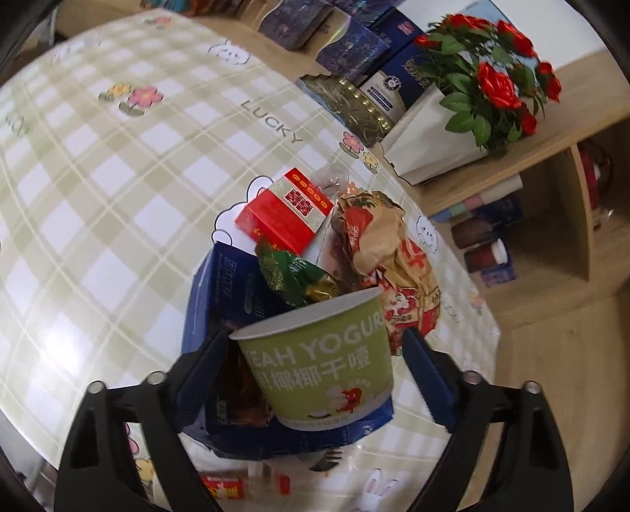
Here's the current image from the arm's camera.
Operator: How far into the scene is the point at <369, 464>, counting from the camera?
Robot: 19.8 centimeters.
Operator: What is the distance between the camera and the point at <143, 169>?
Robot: 16.0 centimeters.
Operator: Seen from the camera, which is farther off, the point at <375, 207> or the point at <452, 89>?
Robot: The point at <452, 89>.
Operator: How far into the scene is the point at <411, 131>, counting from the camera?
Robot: 38.0 centimeters.
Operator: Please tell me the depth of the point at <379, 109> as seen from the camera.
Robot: 54.8 centimeters.
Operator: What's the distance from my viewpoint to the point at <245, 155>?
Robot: 22.7 centimeters.
